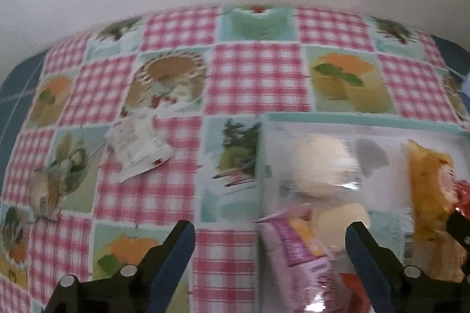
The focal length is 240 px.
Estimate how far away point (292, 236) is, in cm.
16.8
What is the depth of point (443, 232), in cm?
17.5
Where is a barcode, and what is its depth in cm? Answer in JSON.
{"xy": [408, 254], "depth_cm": 17.5}
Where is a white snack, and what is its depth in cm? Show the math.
Pixel: (324, 164)
Edges: (325, 135), (325, 197)
Size in pixels = 197 − 135 = 62 px
Real size ≈ 5.5 cm
Depth = focal length × real size / size in pixels = 240 × 5.5 / 62 = 21.3 cm
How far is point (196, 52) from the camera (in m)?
0.302
